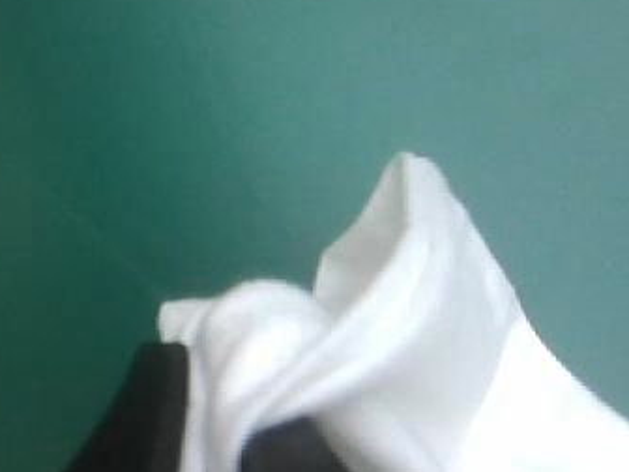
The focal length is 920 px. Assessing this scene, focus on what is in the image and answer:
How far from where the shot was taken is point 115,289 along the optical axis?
293mm

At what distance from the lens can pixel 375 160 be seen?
29.4cm

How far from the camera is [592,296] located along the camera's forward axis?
0.920 feet

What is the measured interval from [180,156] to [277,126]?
0.033 metres

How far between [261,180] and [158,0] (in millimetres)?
75

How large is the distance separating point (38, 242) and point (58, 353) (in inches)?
1.46

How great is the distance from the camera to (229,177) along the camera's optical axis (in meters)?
0.297

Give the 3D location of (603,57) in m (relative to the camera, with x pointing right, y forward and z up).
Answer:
(0.088, 0.295, 0.055)

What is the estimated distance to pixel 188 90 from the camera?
11.98 inches

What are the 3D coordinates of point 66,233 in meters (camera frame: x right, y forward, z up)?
(-0.081, 0.298, 0.001)

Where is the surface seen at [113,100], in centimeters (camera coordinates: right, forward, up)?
(-6.8, 30.6, 4.6)

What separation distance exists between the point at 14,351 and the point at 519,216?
0.533 feet

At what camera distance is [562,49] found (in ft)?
0.973

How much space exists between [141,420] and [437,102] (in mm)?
218

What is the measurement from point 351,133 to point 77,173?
91 millimetres

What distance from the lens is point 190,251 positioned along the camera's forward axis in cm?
29.3

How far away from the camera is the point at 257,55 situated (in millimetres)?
304

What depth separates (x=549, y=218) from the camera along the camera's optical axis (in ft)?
0.940
